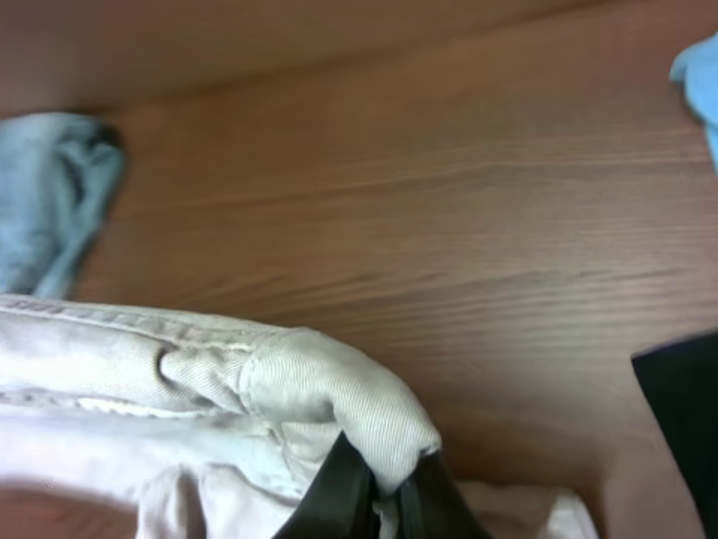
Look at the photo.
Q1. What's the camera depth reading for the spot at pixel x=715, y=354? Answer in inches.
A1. 13.0 inches

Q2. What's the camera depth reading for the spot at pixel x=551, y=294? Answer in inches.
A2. 15.7 inches

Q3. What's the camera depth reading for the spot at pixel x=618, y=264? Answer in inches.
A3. 15.0 inches

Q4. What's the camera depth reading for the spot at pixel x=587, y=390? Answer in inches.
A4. 14.6 inches

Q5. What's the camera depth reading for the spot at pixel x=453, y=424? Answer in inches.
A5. 16.2 inches

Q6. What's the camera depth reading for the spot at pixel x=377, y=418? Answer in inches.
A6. 3.2 inches

